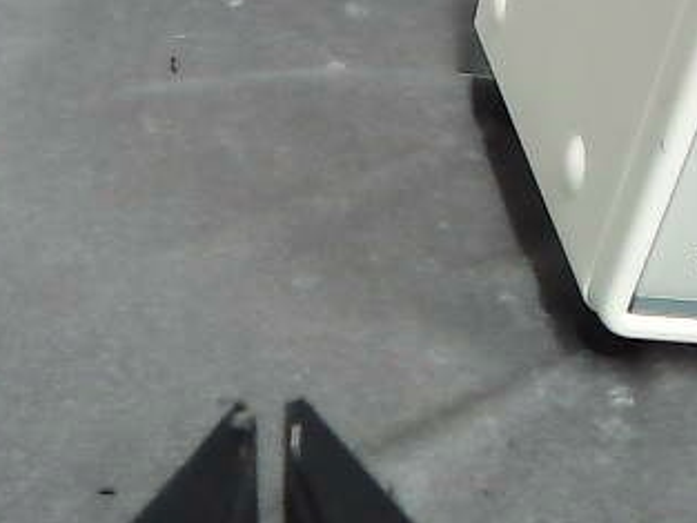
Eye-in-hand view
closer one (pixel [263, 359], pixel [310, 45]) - Pixel [263, 359]
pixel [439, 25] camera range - 51.7 cm
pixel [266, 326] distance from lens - 31.1 cm
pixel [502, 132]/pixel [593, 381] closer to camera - Pixel [593, 381]
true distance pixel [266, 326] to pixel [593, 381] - 9.9 cm
